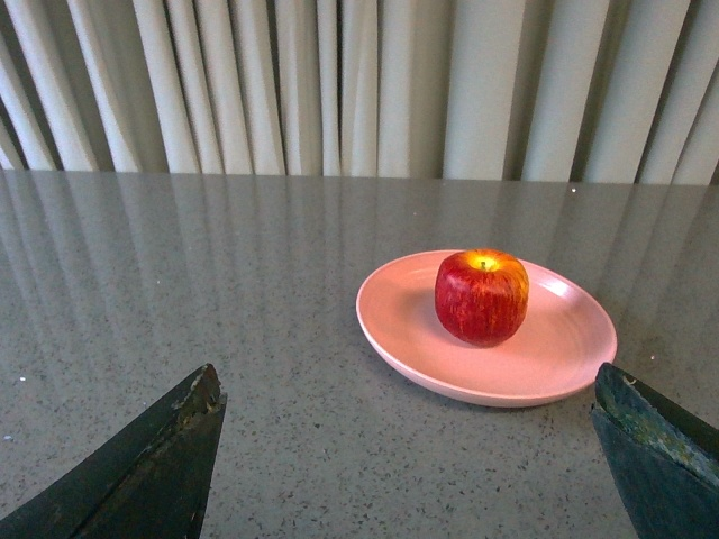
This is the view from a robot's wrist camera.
(1) I need to know: is the point at column 273, row 408 over 490 mm from the camera? Answer yes or no.
Solution: no
(2) How big is the depth gap between the point at column 372, row 93 and the point at column 551, row 464 (mm)? A rough figure will do.
Solution: I'd say 401 mm.
(3) The point at column 142, row 112 and the point at column 301, row 483: distance (mm)? A rough figure will do.
Solution: My estimate is 671 mm.
(4) I'm trying to figure out if the point at column 142, row 112 or the point at column 301, row 483 is closer to the camera. Which?
Solution: Should be the point at column 301, row 483.
(5) Is the point at column 690, row 192 less than 2000 mm from the camera? Answer yes or no.
Solution: yes
(6) Could you check if the point at column 431, row 456 is closer to the camera than 600 mm? Answer yes or no.
Solution: yes
